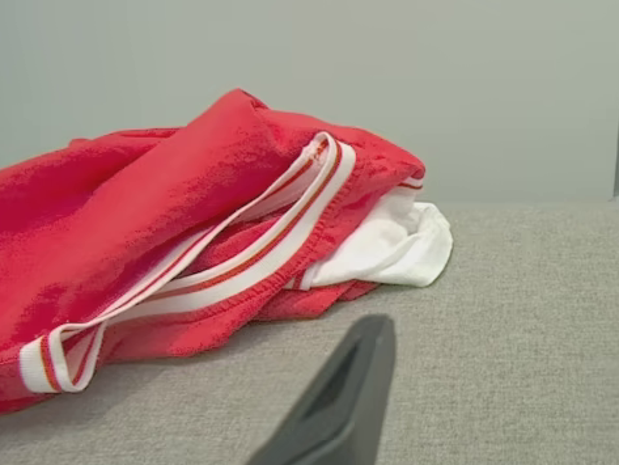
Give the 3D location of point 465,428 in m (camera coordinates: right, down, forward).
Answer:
(0.060, 0.078, 0.243)

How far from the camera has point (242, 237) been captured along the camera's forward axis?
0.331 meters

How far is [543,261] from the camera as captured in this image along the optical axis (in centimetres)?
34.8

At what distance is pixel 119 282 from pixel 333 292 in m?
0.096

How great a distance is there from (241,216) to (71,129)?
59.2cm

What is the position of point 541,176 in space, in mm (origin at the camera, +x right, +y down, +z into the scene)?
(270, -71, 729)

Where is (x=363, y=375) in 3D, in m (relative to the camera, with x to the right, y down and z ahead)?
(0.007, 0.020, 0.091)

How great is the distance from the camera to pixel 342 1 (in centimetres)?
71.1

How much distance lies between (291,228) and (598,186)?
51.7 cm

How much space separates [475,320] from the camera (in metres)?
0.306

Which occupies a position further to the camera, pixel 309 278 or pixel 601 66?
pixel 601 66

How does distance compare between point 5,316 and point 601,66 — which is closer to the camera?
point 5,316

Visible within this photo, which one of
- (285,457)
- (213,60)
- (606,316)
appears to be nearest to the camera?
(285,457)

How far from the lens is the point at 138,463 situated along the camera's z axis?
0.273 meters

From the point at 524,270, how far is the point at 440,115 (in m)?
0.423

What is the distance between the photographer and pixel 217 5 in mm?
753

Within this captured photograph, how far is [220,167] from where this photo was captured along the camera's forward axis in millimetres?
332

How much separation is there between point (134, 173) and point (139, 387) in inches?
4.25

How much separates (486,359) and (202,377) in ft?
0.429

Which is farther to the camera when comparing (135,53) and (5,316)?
(135,53)

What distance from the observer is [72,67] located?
83.4 centimetres

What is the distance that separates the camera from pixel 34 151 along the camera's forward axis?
899 mm

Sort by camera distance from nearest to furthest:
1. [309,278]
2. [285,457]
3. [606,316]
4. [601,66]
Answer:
1. [285,457]
2. [606,316]
3. [309,278]
4. [601,66]
